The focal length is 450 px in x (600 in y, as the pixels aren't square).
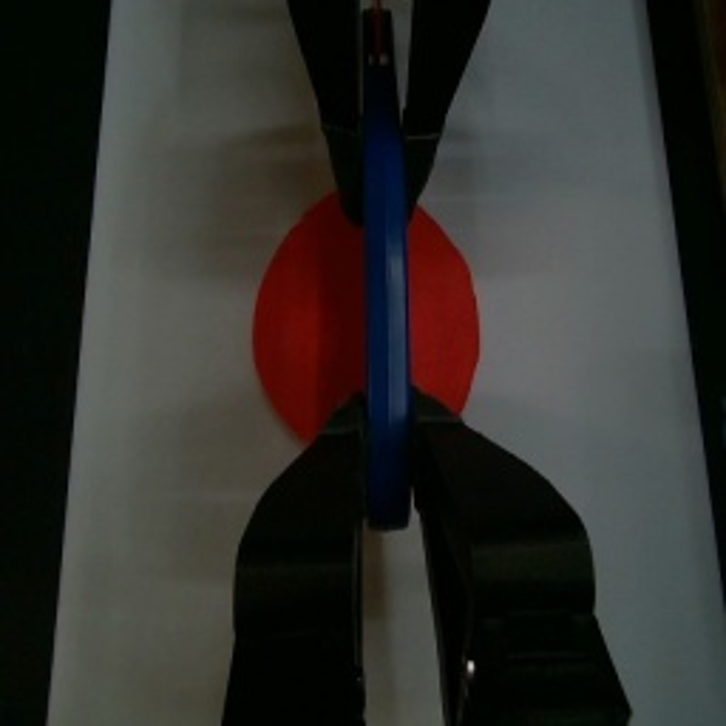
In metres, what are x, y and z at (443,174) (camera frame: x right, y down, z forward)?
(0.036, -0.063, 0.202)

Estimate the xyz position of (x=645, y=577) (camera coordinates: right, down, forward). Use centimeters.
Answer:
(10.7, 6.2, 16.8)

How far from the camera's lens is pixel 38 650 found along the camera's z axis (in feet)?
0.546

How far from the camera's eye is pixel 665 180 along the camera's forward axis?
19.9 centimetres

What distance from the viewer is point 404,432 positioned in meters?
0.121

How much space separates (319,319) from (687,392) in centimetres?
15.2

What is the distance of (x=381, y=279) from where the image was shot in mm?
128

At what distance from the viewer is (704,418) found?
17.8cm

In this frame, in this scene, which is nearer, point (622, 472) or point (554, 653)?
point (554, 653)

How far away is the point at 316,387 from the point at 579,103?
15.9 cm

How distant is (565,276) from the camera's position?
19.1 cm

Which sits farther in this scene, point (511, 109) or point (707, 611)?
point (511, 109)

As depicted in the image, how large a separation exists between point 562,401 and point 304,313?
0.354ft

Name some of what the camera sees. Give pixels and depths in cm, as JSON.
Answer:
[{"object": "dough", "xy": [310, 324], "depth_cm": 17.6}, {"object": "blue cutter", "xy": [387, 313], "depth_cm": 12.6}]

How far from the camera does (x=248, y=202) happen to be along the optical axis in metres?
0.201

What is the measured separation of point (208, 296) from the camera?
0.193 m

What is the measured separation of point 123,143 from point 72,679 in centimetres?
17.3

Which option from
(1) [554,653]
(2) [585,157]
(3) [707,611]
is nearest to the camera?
(1) [554,653]
